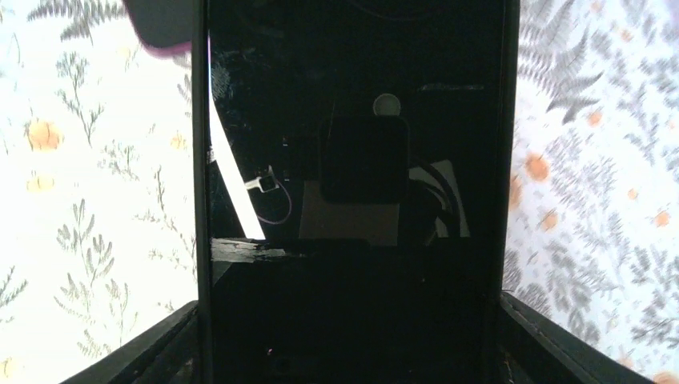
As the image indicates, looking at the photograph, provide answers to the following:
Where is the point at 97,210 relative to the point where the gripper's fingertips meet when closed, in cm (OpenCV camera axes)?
(-14.3, -2.5, 10.2)

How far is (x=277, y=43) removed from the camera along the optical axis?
0.077m

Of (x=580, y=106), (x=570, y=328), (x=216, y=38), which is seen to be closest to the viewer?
(x=216, y=38)

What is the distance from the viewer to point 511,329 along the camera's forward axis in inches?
2.92

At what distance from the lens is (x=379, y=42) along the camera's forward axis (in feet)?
0.255

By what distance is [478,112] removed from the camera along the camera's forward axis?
0.081m

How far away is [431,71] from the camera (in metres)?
0.079

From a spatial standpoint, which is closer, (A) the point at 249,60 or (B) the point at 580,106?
(A) the point at 249,60

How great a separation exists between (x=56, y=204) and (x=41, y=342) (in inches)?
2.96

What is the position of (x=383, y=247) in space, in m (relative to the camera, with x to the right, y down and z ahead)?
(0.010, 0.013, 0.083)

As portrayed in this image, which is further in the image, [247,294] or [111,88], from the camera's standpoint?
[111,88]

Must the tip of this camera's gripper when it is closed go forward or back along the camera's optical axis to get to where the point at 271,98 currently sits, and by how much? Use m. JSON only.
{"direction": "back", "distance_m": 0.017}

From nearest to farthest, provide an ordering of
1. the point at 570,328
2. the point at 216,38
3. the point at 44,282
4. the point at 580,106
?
1. the point at 216,38
2. the point at 44,282
3. the point at 570,328
4. the point at 580,106

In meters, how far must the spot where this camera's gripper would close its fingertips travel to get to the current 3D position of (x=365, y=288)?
0.016

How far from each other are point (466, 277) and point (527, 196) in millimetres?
229

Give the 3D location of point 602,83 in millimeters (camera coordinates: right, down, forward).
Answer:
(239, -102, 311)

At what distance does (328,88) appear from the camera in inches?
3.09

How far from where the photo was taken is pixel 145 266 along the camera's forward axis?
0.202 meters

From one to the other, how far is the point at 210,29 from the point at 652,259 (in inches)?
15.77

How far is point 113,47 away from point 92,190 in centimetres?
8.7

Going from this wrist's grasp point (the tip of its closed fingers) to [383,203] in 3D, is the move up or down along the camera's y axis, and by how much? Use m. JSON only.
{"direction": "up", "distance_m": 0.032}

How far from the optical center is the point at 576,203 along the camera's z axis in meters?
0.291

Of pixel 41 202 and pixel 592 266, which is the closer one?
pixel 41 202

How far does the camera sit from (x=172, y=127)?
0.212 metres

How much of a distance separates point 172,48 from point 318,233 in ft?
0.622

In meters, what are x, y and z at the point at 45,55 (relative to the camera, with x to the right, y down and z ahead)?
(-0.171, -0.081, 0.197)
